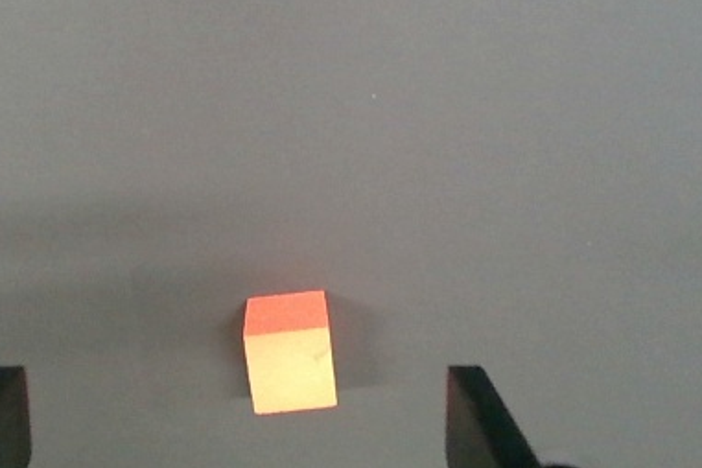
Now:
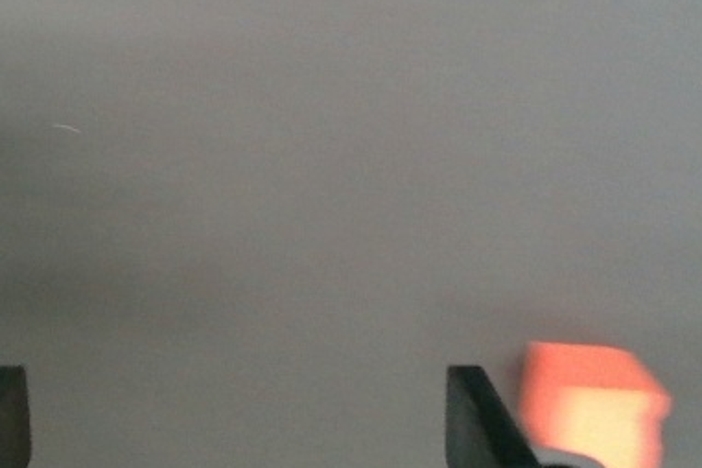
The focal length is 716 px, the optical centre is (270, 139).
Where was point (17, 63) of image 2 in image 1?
out of view
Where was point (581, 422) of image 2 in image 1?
[266, 365]
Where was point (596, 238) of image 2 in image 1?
[271, 191]
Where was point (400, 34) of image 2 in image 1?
[41, 34]
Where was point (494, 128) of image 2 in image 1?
[149, 105]
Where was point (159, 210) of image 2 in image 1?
out of view
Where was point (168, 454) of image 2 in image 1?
out of view
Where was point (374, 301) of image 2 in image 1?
[86, 283]
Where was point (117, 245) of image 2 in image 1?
out of view
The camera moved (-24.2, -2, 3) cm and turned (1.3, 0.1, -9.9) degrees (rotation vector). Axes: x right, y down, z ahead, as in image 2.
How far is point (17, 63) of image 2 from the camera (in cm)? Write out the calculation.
Same point in image 1: out of view, so can't triangulate
Depth ≈ 50.5 cm
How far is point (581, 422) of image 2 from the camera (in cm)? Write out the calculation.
Same point in image 1: (266, 365)
Lens distortion: small
With the camera's turn undone = (266, 365) rotated by (-1.3, -0.1, 9.9) degrees = (224, 379)
Parallax in x = 224 − 581 = -357 px
Pixels from centre = 224 − 270 = -46 px
Depth = (focal length × move right − pixels from centre × move ahead) ÷ parallax = (716 × (-24.2) − (-46) × 3) ÷ (-357) = (-17327.2 − (-138)) ÷ (-357) = -17189.2 ÷ (-357) = 48.1 cm
